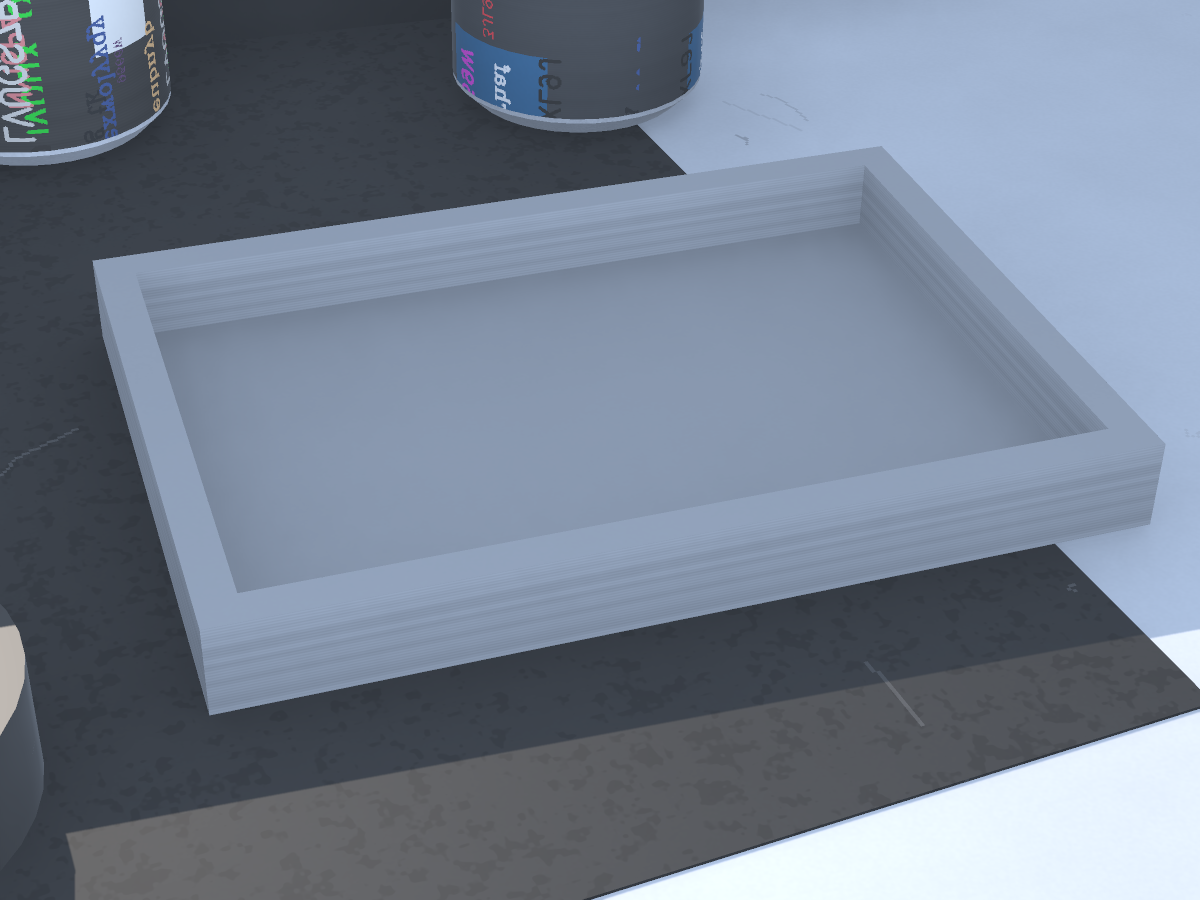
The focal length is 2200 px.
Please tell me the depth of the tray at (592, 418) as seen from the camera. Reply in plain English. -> Relative to the camera, the tray at (592, 418) sits at a depth of 36.3 centimeters.
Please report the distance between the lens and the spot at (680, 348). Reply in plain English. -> In this image, the depth of the spot at (680, 348) is roughly 38.1 centimeters.
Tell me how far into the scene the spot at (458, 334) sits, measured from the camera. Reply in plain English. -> In camera coordinates, the spot at (458, 334) has a depth of 38.4 centimeters.
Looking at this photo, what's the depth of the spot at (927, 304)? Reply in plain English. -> From the lens, the spot at (927, 304) is about 39.4 centimeters away.
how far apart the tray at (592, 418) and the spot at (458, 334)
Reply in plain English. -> The spot at (458, 334) lies at a distance from the tray at (592, 418) of about 3.5 centimeters.
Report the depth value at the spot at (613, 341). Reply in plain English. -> The range from the camera to the spot at (613, 341) is 38.2 centimeters.
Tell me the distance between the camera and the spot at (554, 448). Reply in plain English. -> Relative to the camera, the spot at (554, 448) sits at a depth of 35.5 centimeters.
